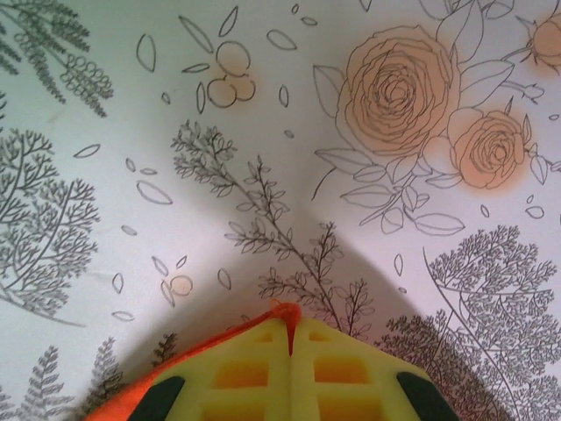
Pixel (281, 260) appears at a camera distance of 116 millimeters.
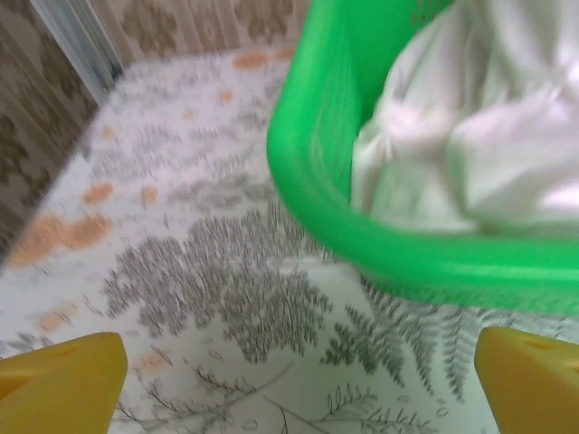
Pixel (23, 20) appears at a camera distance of 359 millimeters.
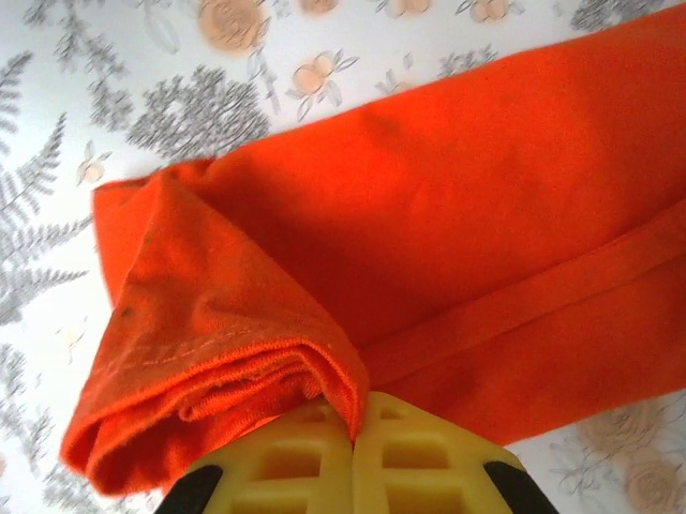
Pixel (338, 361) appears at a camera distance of 77 millimeters.
